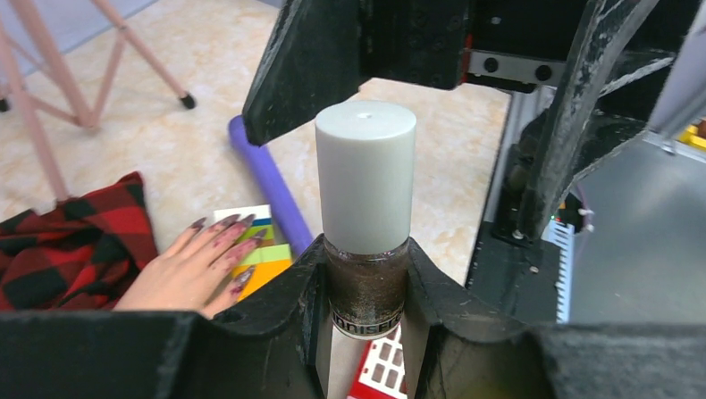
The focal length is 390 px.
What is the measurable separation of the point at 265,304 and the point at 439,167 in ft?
1.780

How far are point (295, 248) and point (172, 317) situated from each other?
42.9cm

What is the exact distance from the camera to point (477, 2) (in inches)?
5.91

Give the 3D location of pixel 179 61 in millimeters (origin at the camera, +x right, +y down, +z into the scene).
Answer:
(-295, -236, 661)

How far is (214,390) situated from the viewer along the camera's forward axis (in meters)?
0.042

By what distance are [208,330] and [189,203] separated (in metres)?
0.500

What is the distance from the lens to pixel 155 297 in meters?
0.358

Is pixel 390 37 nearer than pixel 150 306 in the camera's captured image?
Yes

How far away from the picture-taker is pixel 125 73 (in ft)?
2.050

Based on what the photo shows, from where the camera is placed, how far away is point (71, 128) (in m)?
0.544

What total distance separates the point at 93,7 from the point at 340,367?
71.8cm

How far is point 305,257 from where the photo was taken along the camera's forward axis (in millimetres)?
119

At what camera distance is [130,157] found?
1.735 ft

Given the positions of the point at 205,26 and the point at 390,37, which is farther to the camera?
the point at 205,26

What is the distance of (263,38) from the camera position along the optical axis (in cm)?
73.2

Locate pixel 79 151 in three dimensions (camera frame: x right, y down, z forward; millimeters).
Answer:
(-366, -65, 523)

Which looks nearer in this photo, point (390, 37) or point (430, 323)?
point (430, 323)
